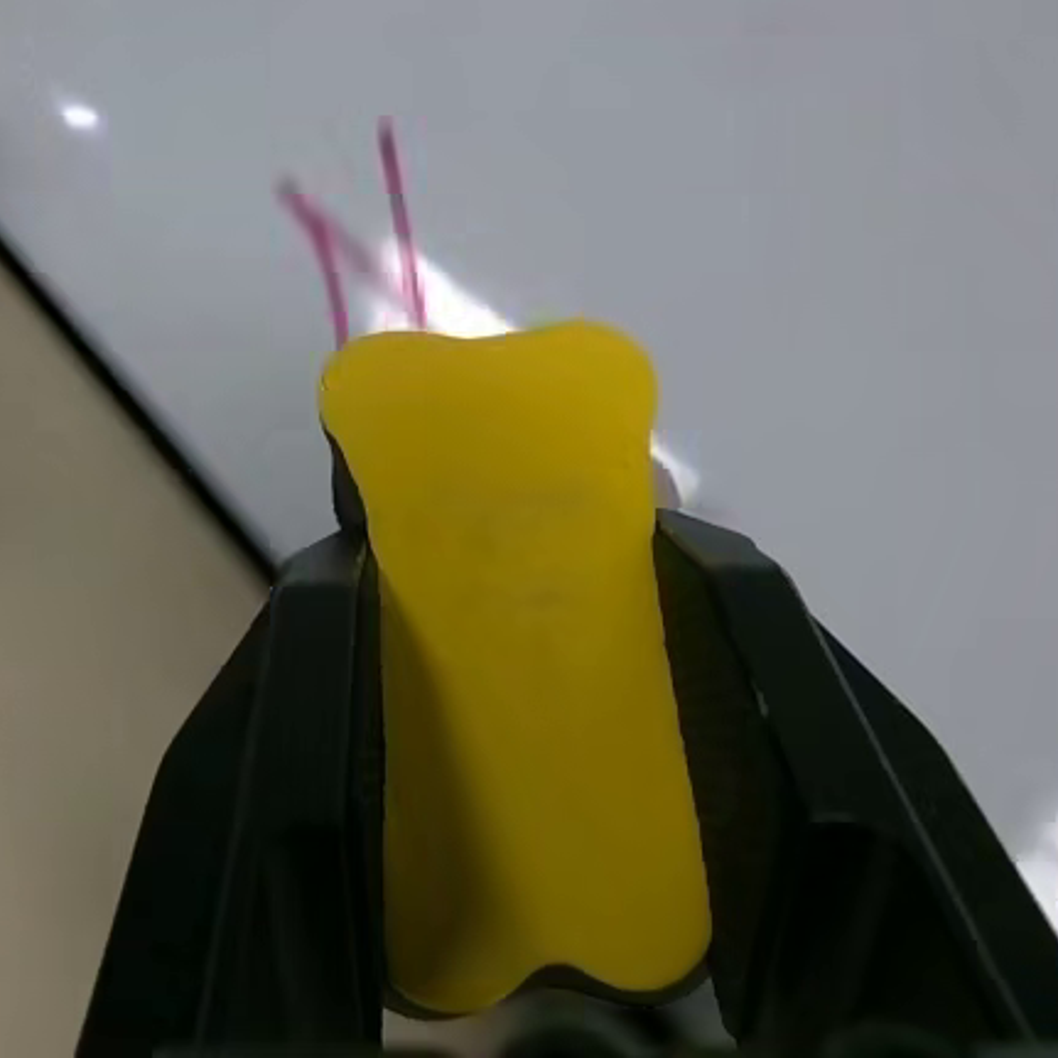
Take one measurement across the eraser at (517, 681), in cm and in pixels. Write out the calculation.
Physical size ≈ 6.0 cm
Endpoints: (482, 337), (546, 965)
Size in the image = √((546 − 482)² + (965 − 337)²) = 631 px
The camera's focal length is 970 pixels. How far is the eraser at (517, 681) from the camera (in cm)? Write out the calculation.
Depth = focal length × physical size / size in the image = 970 × 6.0 / 631 = 9.2 cm
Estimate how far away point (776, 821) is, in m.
0.064
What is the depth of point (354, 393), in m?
0.100
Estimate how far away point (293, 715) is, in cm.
6.8
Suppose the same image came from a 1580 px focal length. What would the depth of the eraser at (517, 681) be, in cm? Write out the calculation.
Depth = focal length × physical size / size in the image = 1580 × 6.0 / 631 = 15.0 cm
